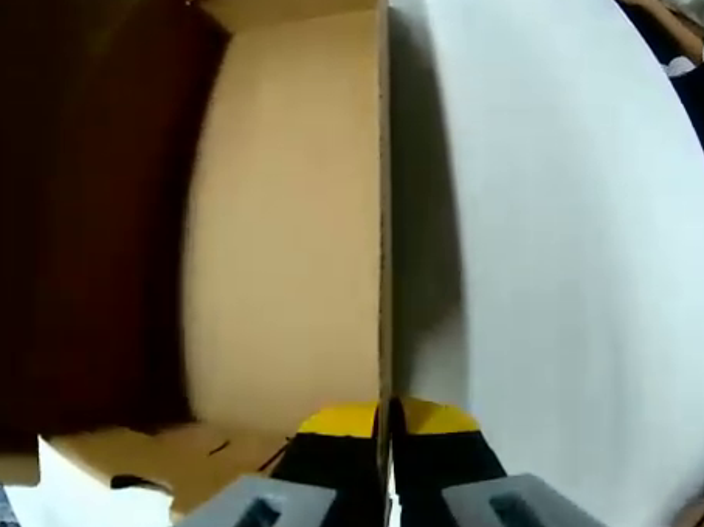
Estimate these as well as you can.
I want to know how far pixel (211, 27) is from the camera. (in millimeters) Pixel (211, 27) sits about 205 mm away.
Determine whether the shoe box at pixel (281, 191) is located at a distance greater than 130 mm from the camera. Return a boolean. True
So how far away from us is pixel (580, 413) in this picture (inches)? 5.1 in or so.
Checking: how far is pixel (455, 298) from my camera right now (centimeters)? Depth: 15.5 cm.
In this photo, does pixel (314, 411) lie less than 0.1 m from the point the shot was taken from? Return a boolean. False
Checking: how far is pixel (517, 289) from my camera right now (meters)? It's about 0.149 m away.
